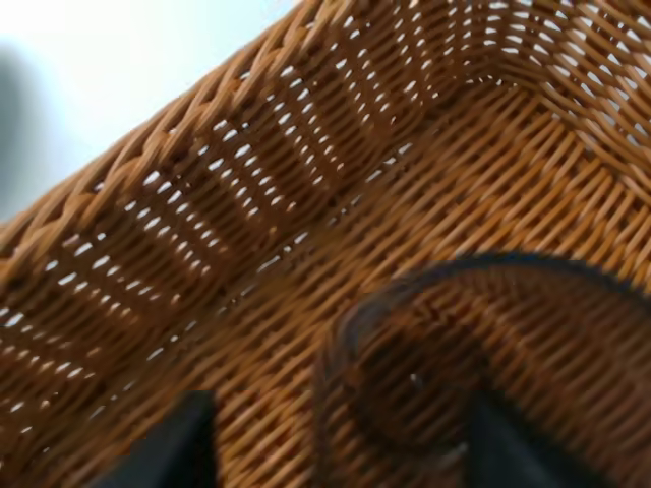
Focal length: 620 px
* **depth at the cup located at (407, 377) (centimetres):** 23
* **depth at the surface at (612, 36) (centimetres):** 22
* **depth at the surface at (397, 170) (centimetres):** 25
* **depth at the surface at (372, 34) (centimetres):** 21
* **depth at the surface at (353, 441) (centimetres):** 22
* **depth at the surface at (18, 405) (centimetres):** 21
